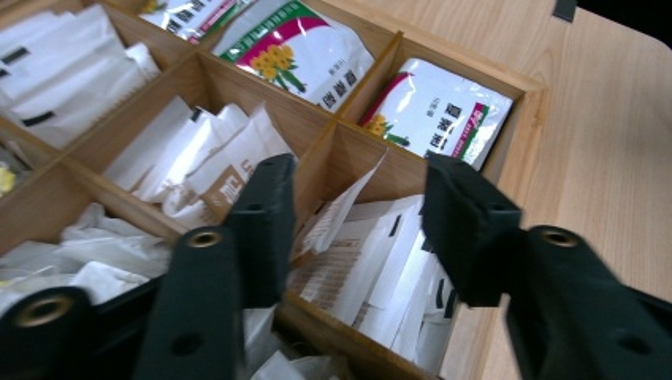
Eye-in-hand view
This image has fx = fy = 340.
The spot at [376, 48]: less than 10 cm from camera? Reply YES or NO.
NO

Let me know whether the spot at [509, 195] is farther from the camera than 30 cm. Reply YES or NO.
NO

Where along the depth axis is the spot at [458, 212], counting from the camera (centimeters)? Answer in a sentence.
The distance between the lens and the spot at [458, 212] is 8.2 cm.

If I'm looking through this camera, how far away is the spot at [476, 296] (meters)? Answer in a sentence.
The distance from the camera to the spot at [476, 296] is 0.080 m.

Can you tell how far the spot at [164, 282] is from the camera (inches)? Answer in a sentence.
From where the picture was taken, the spot at [164, 282] is about 2.4 in away.

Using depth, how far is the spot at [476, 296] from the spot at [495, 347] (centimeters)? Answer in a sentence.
From the spot at [476, 296] to the spot at [495, 347] it is 12.0 cm.

